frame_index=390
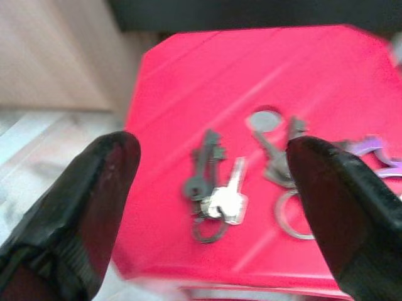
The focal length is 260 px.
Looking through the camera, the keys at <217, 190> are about 175mm away.
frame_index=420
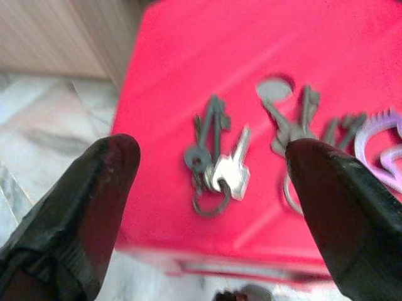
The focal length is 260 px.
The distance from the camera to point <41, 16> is 533mm.
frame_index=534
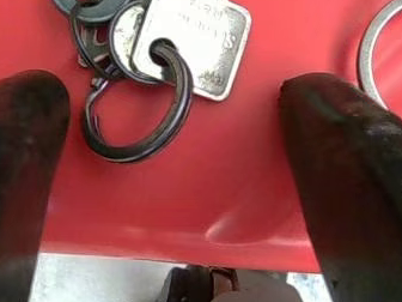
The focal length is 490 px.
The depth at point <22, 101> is 79mm.
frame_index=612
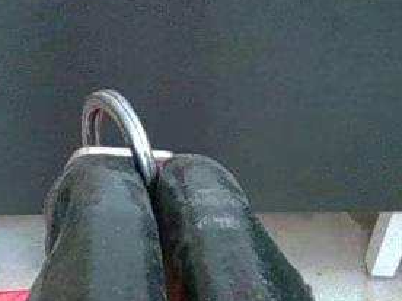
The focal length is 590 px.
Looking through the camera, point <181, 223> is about 73mm away.
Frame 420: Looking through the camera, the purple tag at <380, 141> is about 157mm away.
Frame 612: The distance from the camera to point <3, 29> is 564mm.
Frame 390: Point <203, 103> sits 234mm from the camera.
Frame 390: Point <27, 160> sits 798mm from the camera.
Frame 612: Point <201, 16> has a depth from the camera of 578mm.
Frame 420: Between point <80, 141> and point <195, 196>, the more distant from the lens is point <80, 141>.
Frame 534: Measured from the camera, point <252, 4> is 109mm away.
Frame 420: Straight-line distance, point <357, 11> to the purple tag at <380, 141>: 130mm.
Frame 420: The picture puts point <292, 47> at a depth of 209mm.
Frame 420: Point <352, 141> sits 161mm from the camera.
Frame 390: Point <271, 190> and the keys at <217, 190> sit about 38mm from each other.
